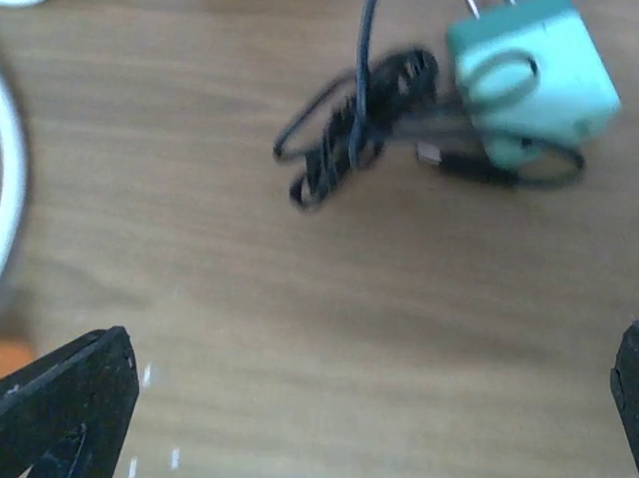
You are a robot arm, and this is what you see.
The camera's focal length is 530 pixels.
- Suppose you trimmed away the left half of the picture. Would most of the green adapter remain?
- yes
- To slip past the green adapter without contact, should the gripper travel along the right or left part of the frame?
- left
